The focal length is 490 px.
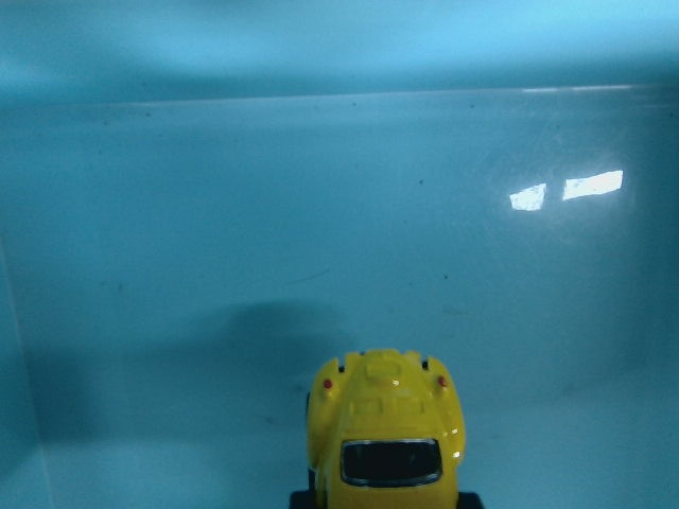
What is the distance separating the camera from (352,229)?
187mm

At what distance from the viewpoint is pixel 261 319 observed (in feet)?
0.626

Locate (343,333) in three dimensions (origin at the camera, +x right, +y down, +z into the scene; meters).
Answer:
(0.001, 0.032, 0.194)

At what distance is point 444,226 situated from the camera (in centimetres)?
19.0

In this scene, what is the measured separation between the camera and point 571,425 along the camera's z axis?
8.40 inches

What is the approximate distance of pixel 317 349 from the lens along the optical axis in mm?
195

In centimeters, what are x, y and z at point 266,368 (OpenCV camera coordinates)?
(-2.9, 4.6, 19.5)

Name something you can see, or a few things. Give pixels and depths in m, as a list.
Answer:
- bin floor (319, 211): 0.185 m

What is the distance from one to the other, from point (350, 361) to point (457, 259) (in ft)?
0.238

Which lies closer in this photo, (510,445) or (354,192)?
(354,192)

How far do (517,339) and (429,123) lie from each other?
0.095 meters

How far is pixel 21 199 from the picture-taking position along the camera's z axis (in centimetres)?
17.6

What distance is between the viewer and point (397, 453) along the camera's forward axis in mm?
117

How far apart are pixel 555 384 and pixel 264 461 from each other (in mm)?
127

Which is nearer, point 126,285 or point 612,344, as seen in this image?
point 126,285

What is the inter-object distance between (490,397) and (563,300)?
1.97 inches

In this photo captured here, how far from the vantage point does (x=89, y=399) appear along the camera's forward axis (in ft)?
0.631
